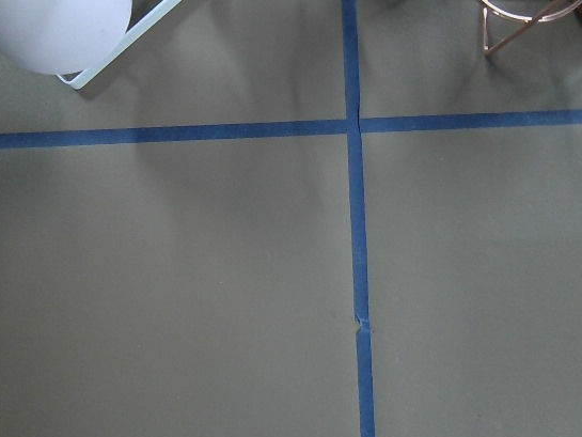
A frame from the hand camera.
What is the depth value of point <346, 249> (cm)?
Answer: 33.7 centimetres
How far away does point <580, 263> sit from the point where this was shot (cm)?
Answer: 34.5 centimetres
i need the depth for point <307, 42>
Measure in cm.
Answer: 33.7 centimetres
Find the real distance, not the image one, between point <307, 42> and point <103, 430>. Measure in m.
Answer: 0.295 metres
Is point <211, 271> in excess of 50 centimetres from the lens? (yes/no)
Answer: No
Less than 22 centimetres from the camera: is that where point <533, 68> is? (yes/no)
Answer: No
